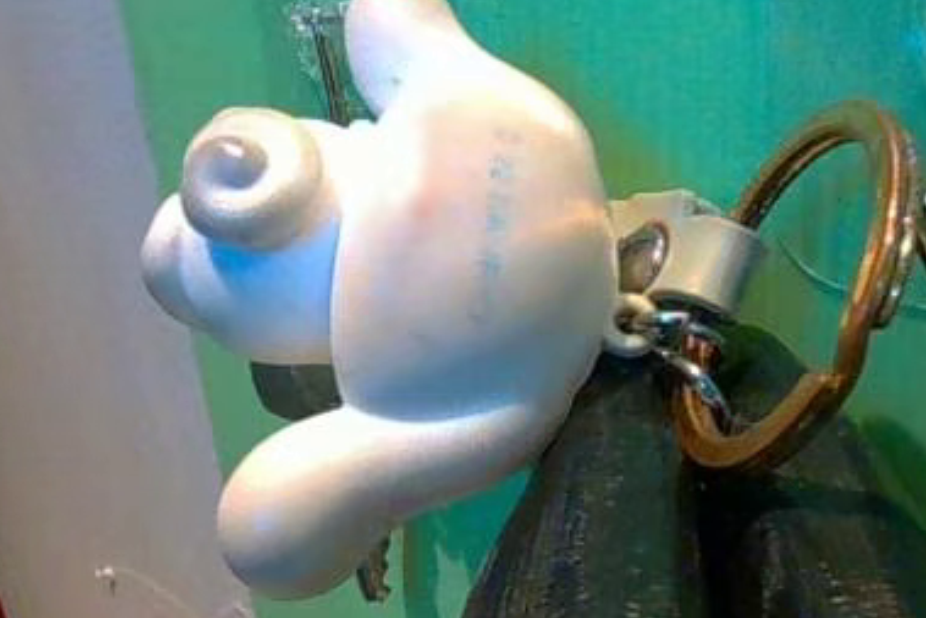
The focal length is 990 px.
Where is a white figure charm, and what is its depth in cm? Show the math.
Position in the image: (421, 250)
Edges: (209, 122), (516, 467)
Apparent size = √((516 - 209)² + (467 - 122)²) = 462 px
Real size ≈ 3.8 cm
Depth = focal length · real size / apparent size = 990 · 3.8 / 462 = 8.1 cm
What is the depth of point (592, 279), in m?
0.09
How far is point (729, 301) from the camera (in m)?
0.09
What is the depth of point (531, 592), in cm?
6.6
